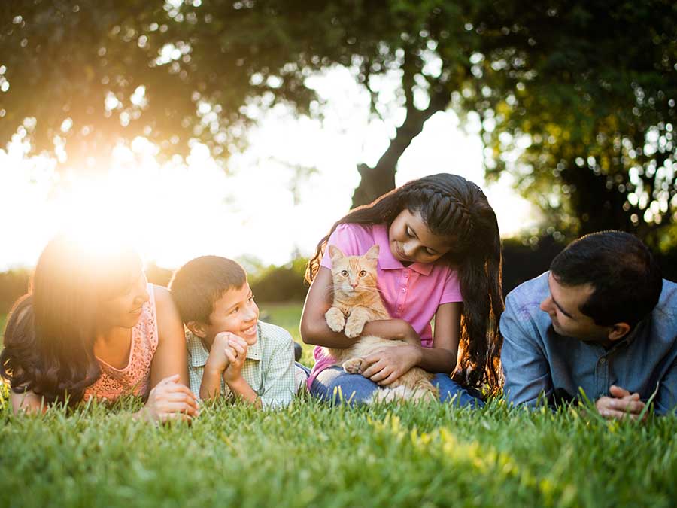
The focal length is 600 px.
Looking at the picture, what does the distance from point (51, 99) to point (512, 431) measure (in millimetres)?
8648

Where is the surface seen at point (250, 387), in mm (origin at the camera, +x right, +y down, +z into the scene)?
(-457, 694, 3123)

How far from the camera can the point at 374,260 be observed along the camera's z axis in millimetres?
3568

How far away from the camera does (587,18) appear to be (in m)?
10.4

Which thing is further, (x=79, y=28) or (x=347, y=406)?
(x=79, y=28)

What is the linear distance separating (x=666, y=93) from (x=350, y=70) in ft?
19.5

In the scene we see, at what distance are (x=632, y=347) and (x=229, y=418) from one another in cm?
184

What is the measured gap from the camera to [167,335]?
3053 mm

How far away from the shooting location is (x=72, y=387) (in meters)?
2.66

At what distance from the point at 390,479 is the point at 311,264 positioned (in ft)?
7.98

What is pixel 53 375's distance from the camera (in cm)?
263

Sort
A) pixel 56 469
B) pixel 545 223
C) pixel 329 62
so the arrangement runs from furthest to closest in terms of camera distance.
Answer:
pixel 545 223
pixel 329 62
pixel 56 469

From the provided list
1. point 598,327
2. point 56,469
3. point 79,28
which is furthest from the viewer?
point 79,28

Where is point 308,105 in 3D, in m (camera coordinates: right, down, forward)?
(-0.59, -2.85, 11.51)

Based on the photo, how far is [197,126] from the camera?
448 inches

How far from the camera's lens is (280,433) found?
222cm

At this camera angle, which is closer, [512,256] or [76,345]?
[76,345]

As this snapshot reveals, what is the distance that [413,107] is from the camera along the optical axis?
1310 centimetres

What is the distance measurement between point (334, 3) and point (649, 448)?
9.72 metres

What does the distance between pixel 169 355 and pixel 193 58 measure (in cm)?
853

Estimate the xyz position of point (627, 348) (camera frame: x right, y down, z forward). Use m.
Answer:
(1.33, 0.43, 2.76)

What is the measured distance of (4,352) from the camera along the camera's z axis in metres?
2.81
